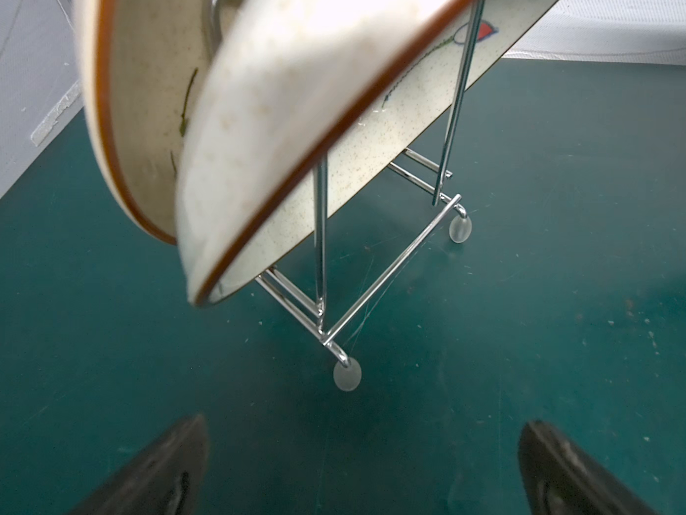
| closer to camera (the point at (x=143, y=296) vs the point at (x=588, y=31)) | the point at (x=143, y=296) |
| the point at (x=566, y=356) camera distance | 16 centimetres |
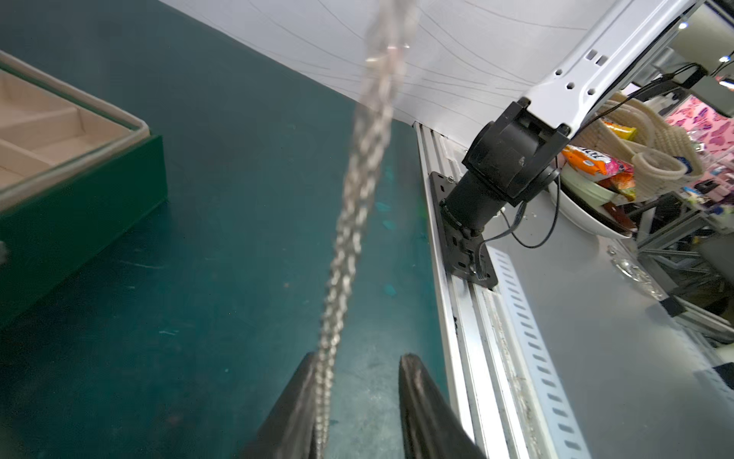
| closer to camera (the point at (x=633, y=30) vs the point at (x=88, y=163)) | the point at (x=88, y=163) |
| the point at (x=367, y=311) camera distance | 22 centimetres |
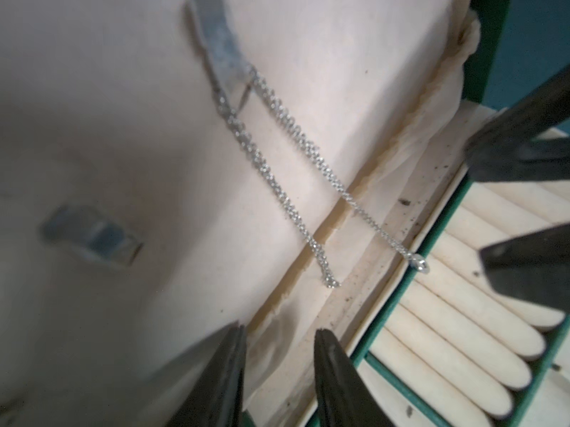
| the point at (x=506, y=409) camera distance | 11 centimetres |
